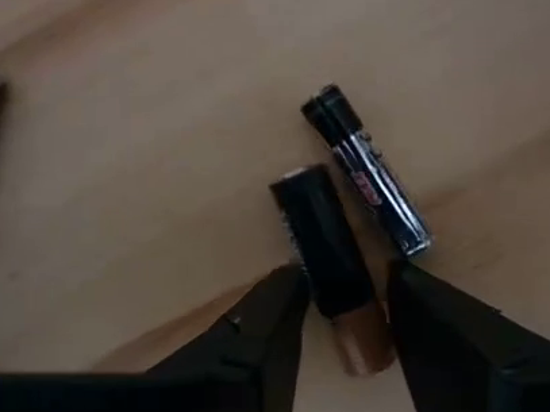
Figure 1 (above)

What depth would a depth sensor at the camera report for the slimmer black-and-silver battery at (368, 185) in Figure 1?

93 mm

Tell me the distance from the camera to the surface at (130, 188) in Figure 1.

108 mm

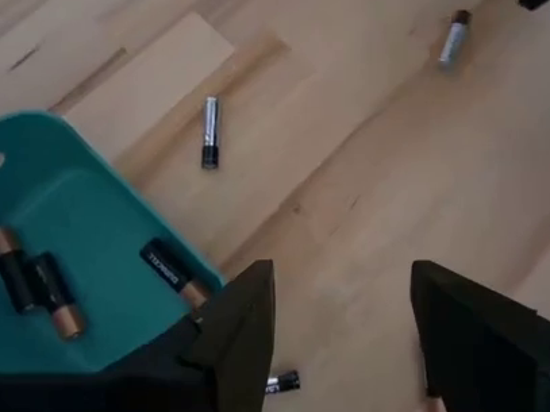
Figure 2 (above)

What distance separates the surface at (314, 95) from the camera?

281 mm

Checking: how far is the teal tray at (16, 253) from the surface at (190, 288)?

99 mm

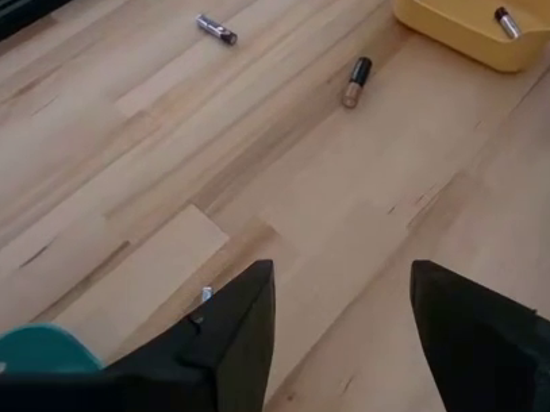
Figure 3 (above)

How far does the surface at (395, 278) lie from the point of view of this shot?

298 mm

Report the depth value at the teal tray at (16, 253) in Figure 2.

250 mm

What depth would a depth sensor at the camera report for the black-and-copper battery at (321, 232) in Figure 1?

95 mm

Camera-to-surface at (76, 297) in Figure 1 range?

112 mm

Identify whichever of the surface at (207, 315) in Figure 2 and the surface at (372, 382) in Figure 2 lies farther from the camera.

the surface at (372, 382) in Figure 2

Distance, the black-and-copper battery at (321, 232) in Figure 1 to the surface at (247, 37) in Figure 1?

48 mm

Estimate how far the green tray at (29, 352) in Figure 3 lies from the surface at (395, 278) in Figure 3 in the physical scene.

225 mm

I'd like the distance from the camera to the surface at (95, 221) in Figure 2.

264 mm

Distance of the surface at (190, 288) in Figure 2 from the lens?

241 mm

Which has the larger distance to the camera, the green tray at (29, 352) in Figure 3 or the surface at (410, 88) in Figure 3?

the surface at (410, 88) in Figure 3

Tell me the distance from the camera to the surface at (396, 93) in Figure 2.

280 mm

